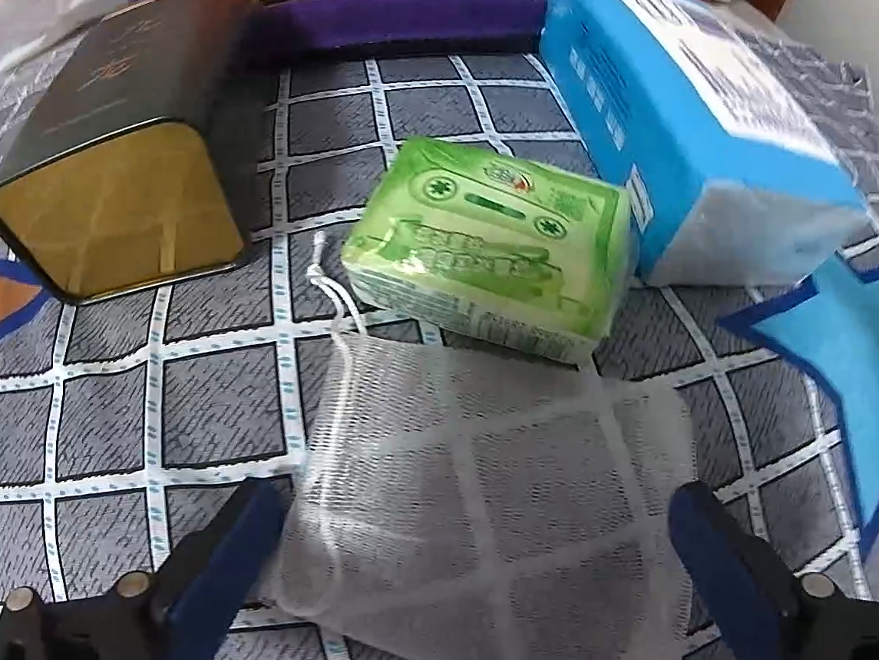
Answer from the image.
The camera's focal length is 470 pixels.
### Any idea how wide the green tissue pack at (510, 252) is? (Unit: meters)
0.075

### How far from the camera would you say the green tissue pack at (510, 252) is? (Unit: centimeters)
12.0

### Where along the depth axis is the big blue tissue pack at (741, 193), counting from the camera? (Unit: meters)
0.111

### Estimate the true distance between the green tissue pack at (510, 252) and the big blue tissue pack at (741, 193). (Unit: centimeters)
6.8

